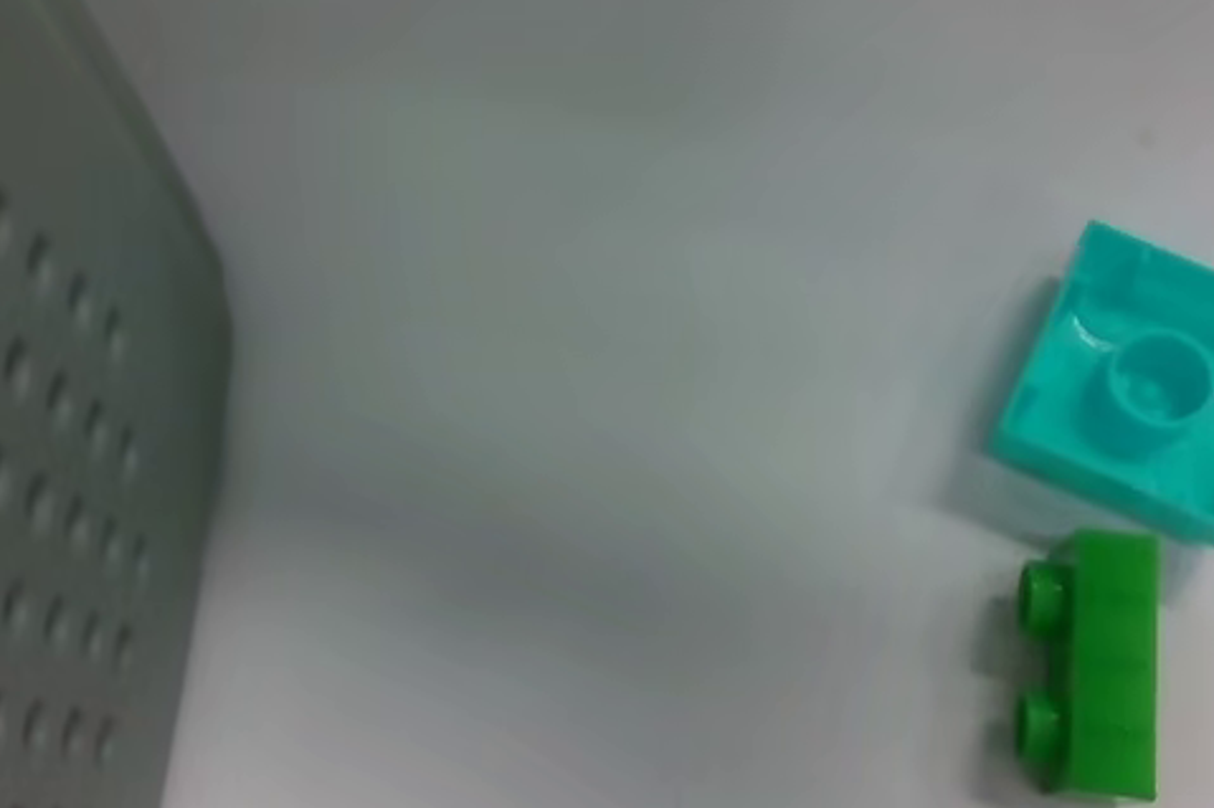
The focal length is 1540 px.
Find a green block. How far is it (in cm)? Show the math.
Position in the image: (1086, 664)
Opposite edges: (1085, 801), (1089, 533)
Apparent size = √((1089 - 1085)² + (801 - 533)²) = 268 px
True size ≈ 3.2 cm
Depth = focal length · true size / apparent size = 1540 · 3.2 / 268 = 18.4 cm
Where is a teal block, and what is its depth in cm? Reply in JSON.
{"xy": [1146, 386], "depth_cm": 19.9}
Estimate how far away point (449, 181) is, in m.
0.227
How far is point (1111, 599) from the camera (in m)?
0.186
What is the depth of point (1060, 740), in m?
0.186
